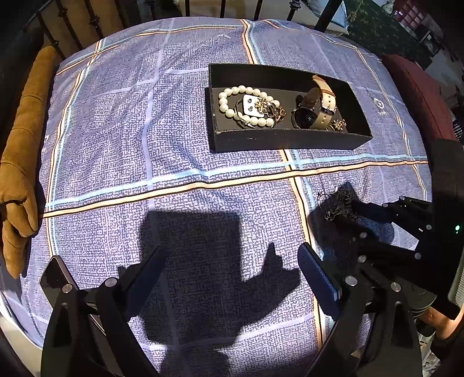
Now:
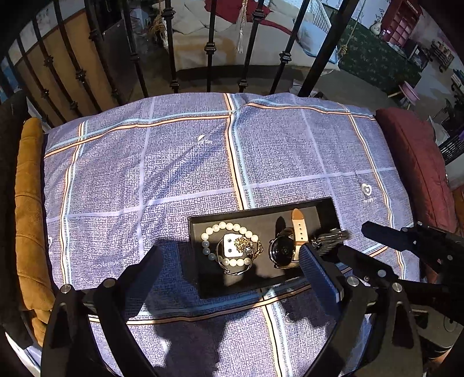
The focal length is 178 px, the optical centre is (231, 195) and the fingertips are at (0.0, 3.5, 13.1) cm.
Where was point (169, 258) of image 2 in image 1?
[181, 115]
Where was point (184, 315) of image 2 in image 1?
[202, 180]
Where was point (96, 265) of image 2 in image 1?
[92, 136]
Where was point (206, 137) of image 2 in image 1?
[225, 33]
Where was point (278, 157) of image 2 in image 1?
[292, 57]
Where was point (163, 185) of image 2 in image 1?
[183, 59]
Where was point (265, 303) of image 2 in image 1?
[292, 175]
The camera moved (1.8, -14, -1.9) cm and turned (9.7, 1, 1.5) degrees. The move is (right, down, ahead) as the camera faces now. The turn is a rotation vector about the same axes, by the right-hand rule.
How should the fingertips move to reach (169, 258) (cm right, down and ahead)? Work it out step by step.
Match in image 1: (181, 115)
Lens distortion: too large to triangulate
Depth by eye ≈ 21.3 cm
Right of the camera ≈ -8.1 cm
Down from the camera ≈ 8.3 cm
Offset = (right, down, depth) - fingertips = (-8.1, 8.3, 21.3) - (0.0, 3.5, 13.1) = (-8.1, 4.8, 8.2) cm
Is that point where the fingertips would close? no
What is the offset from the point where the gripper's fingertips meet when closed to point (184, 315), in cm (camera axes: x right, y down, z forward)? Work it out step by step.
Match in image 1: (202, 180)
Lens distortion: too large to triangulate
Depth by eye ≈ 18.7 cm
Right of the camera ≈ -6.2 cm
Down from the camera ≈ 15.7 cm
Offset = (right, down, depth) - fingertips = (-6.2, 15.7, 18.7) - (0.0, 3.5, 13.1) = (-6.2, 12.2, 5.6) cm
Is that point where the fingertips would close? no
